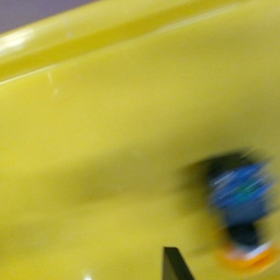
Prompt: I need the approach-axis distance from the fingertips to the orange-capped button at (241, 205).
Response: 0.030 m

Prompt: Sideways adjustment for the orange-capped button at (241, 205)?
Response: Right 0.103 m

